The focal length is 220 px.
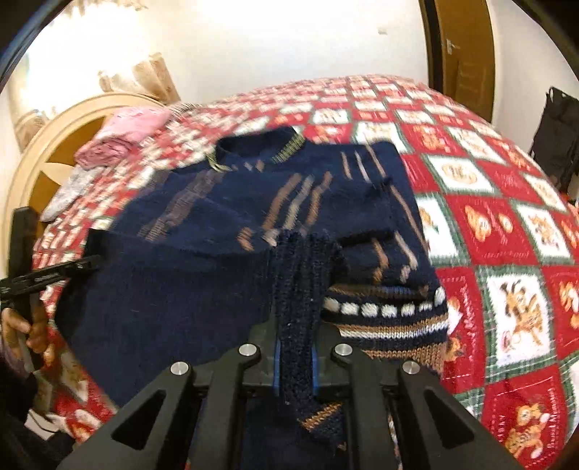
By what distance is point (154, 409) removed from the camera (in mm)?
45

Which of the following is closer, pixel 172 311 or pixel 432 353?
pixel 432 353

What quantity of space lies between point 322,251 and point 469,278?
125 mm

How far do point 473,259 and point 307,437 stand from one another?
0.183 meters

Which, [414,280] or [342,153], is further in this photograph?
[342,153]

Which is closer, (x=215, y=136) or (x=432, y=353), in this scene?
(x=432, y=353)

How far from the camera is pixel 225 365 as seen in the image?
2.59 inches

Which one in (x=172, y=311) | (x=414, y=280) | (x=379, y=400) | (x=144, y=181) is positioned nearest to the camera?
(x=379, y=400)

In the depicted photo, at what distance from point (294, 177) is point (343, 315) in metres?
0.166

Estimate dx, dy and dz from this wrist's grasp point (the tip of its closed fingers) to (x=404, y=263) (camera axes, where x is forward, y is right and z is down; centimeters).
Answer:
(0.8, 7.6, -2.6)

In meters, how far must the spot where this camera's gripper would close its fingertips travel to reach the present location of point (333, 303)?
0.028

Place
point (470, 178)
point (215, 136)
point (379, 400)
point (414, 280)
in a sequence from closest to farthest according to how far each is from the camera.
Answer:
1. point (379, 400)
2. point (414, 280)
3. point (470, 178)
4. point (215, 136)

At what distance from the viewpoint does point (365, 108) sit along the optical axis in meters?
0.448

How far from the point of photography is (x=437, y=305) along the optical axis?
0.114 metres

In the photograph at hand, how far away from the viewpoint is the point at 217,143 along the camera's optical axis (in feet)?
1.109

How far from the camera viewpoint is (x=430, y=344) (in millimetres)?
104

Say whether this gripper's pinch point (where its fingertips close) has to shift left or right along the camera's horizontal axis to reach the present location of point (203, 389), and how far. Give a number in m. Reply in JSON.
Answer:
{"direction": "left", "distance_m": 0.030}

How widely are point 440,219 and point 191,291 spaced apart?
0.233 metres

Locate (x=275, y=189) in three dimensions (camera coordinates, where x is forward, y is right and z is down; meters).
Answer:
(0.233, -0.016, -0.063)

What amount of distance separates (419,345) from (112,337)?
0.845ft

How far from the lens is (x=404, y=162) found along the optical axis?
0.255 m

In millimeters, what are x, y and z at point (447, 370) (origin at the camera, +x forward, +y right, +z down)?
(98, 99, 78)

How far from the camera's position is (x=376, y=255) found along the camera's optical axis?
149 mm

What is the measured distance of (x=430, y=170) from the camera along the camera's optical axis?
233 millimetres

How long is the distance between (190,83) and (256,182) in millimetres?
2152

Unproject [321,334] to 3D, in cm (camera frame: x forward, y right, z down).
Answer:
(8.9, 1.3, 3.7)

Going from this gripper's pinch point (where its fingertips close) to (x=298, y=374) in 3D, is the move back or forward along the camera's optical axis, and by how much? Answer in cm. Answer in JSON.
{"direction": "back", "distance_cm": 4.5}
